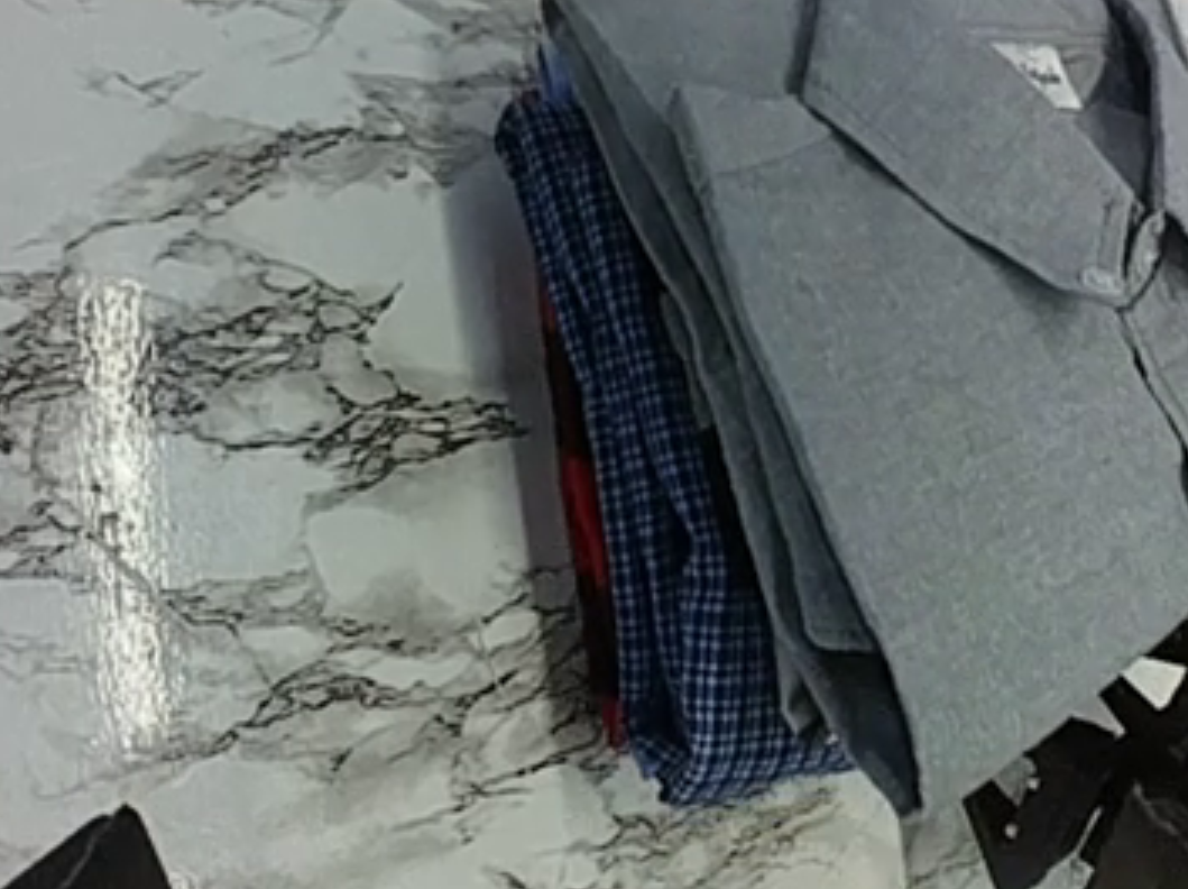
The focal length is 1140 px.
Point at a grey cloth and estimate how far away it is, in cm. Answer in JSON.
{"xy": [950, 210], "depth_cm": 29.3}
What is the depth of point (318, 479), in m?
0.31
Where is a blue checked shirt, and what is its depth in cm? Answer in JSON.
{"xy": [711, 735], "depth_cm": 26.9}
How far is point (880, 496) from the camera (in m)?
0.25
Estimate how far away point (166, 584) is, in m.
0.28
